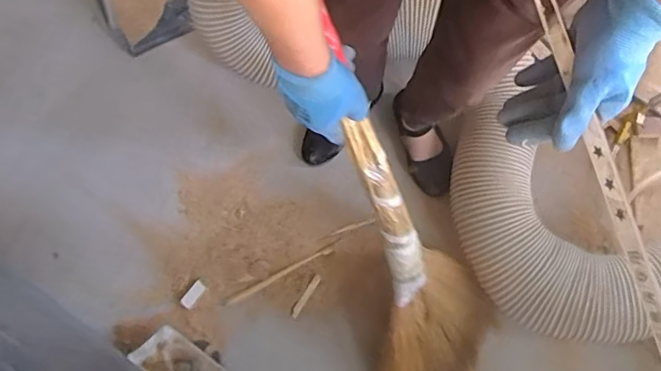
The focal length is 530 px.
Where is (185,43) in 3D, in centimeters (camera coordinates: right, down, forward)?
(-35.6, -35.3, 131.9)

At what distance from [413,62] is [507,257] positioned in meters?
0.470

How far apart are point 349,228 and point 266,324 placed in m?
0.263

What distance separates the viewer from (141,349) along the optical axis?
3.435 feet

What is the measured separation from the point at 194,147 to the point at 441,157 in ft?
1.878

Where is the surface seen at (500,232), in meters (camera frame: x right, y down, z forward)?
(0.350, 0.096, 1.075)

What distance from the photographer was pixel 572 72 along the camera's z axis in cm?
43.2

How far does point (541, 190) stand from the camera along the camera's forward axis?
121.2 cm

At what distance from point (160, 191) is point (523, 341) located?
85.8cm

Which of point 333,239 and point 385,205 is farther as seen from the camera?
point 333,239

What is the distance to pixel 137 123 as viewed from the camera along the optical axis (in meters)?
1.287

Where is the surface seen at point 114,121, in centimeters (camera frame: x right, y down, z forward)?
(-51.1, -15.4, 129.5)

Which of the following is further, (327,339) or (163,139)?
(163,139)

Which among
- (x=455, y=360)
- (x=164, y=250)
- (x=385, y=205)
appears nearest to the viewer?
(x=385, y=205)

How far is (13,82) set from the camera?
52.64 inches

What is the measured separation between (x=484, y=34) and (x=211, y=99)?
30.80 inches

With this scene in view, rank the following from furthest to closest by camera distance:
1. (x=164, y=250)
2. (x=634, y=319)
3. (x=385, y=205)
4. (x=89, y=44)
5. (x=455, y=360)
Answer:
(x=89, y=44)
(x=164, y=250)
(x=455, y=360)
(x=634, y=319)
(x=385, y=205)

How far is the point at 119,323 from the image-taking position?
44.88 inches

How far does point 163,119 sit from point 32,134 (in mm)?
306

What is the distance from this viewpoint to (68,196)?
1233 millimetres

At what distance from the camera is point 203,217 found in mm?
1214

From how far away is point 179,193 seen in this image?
1237mm

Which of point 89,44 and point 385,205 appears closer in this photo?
point 385,205
